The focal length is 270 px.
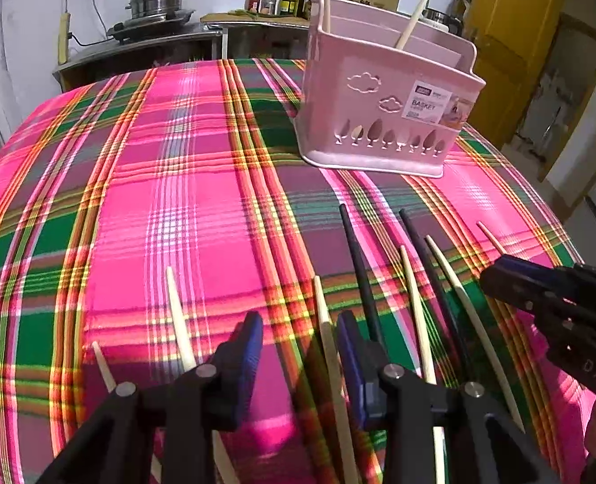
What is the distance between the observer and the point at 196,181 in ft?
0.62

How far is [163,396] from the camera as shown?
63mm

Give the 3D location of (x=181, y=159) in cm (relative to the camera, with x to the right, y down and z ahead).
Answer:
(-9.6, -6.8, 20.5)

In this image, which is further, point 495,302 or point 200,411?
point 495,302

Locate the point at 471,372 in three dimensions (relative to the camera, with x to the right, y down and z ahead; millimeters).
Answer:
(101, 76, 123)

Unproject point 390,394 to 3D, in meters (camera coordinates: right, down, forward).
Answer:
(0.027, 0.045, 0.068)

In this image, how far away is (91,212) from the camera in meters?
0.16

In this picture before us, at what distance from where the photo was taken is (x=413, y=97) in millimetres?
175

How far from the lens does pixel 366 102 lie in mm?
179

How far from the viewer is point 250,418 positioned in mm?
102

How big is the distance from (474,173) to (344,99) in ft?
0.63

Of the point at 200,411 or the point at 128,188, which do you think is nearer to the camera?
the point at 200,411

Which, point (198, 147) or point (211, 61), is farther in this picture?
point (211, 61)

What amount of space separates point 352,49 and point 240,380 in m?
0.19

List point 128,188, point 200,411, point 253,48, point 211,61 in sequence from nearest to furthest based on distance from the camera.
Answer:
point 200,411, point 128,188, point 211,61, point 253,48

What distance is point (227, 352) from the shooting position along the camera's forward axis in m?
0.09

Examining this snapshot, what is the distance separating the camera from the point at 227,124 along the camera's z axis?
0.817ft

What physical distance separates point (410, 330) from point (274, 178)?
14.0 cm

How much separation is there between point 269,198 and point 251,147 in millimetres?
69

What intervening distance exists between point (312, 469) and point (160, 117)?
325 mm

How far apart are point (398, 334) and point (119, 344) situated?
5.81 inches

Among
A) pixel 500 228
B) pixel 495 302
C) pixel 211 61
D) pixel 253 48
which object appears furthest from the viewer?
pixel 253 48

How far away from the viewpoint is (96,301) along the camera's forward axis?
0.12m
